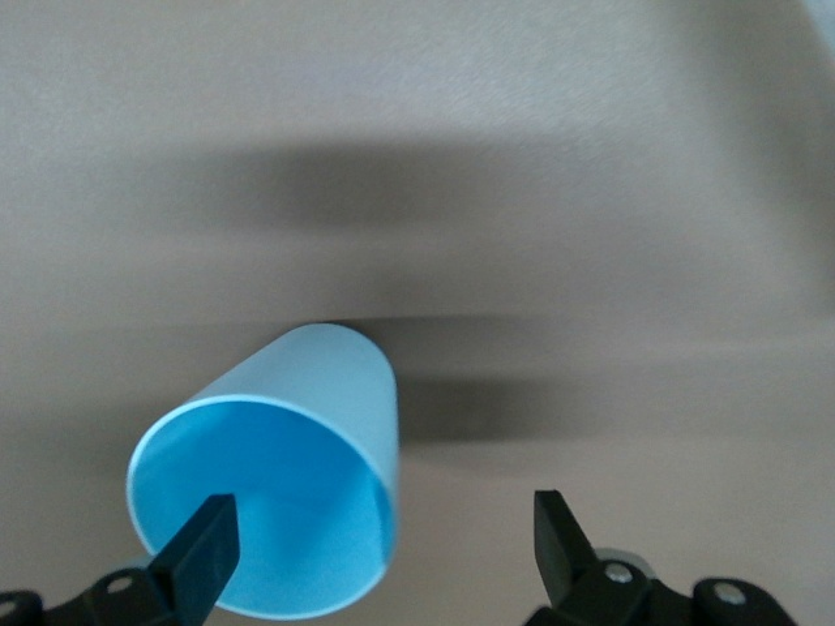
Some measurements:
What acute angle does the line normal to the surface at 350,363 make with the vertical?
Approximately 83 deg.
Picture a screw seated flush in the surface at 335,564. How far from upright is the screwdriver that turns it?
Approximately 87 deg.
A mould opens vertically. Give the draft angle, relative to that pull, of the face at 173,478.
Approximately 10 deg.
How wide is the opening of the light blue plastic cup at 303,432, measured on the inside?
Approximately 3 inches.
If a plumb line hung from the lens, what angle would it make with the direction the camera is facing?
Approximately 20 deg.
